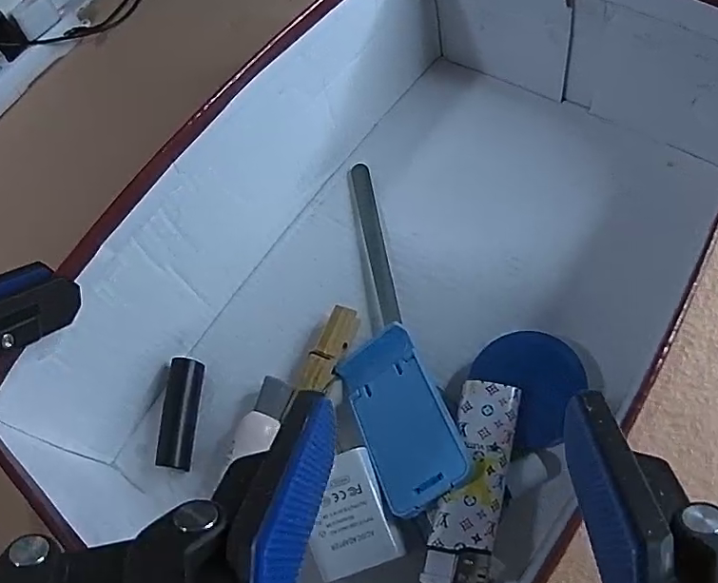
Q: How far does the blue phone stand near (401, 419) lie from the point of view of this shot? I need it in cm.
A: The camera is 22.5 centimeters from the blue phone stand near (401, 419).
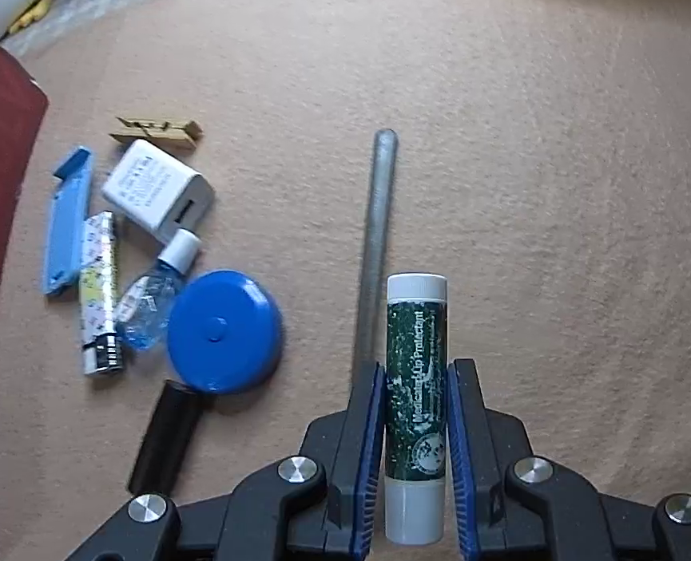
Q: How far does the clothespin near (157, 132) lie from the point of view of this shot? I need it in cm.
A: The camera is 23.7 centimeters from the clothespin near (157, 132).
